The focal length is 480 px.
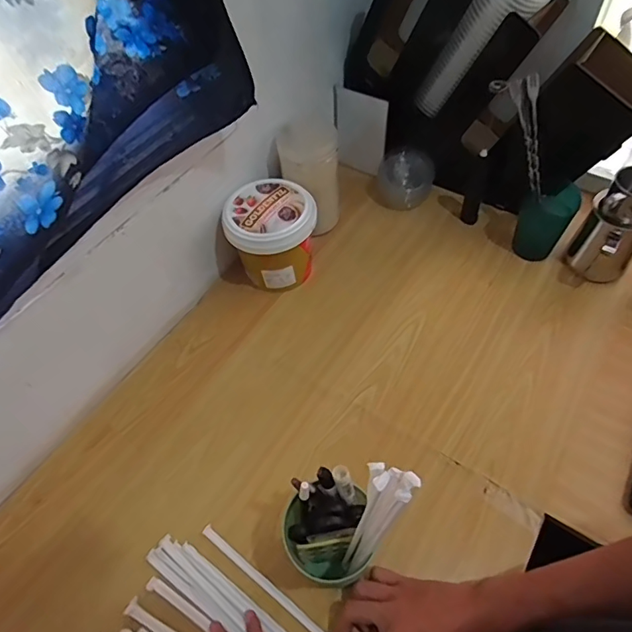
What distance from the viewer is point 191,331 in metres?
0.712

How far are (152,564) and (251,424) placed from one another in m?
0.191

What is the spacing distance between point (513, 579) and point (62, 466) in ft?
1.724

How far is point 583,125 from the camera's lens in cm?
63.8

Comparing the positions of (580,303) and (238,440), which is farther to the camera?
(580,303)

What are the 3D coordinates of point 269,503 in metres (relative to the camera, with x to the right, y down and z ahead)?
(-0.055, 0.225, 0.574)

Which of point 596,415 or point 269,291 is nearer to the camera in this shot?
point 596,415

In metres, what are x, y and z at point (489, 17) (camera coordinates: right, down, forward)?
(0.228, -0.393, 0.623)

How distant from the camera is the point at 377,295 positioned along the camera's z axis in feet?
2.412

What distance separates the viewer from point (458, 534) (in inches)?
21.69

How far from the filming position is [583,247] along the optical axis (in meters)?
0.687

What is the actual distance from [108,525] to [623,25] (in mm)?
890

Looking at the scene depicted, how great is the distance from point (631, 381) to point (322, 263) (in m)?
0.459

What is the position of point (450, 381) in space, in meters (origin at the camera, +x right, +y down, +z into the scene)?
(0.181, 0.088, 0.635)

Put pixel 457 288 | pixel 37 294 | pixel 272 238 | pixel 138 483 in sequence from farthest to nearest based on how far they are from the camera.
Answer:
pixel 457 288 → pixel 272 238 → pixel 138 483 → pixel 37 294

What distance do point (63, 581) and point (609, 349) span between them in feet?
2.384

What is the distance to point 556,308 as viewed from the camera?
682 mm

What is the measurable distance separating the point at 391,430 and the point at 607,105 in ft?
1.644

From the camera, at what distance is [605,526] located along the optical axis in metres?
0.520

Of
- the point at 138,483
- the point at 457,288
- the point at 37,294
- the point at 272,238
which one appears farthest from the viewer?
the point at 457,288

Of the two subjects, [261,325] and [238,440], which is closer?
[238,440]

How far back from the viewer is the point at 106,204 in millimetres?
528

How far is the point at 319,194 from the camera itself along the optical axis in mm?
745
